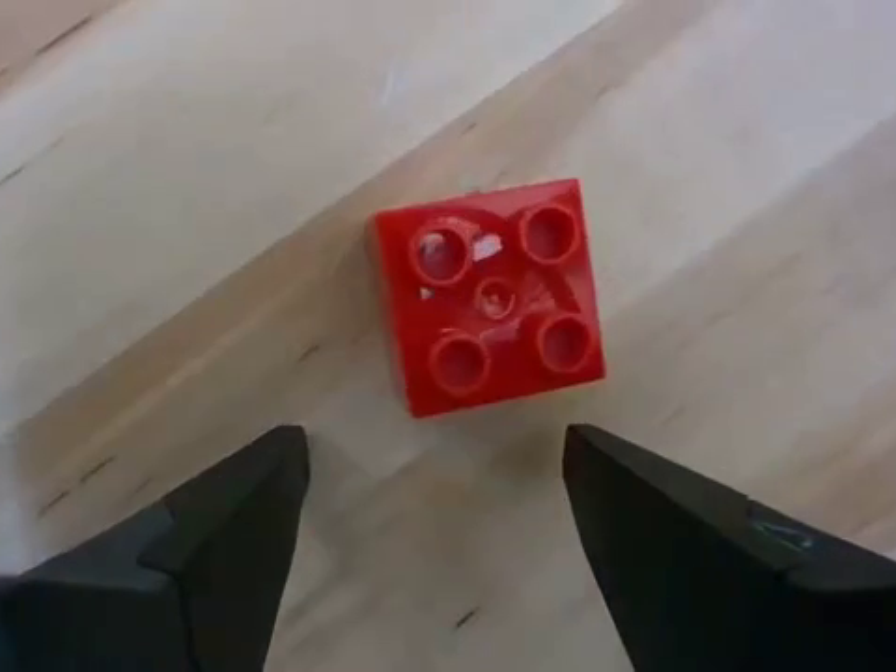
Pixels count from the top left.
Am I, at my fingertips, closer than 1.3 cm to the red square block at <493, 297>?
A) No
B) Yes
A
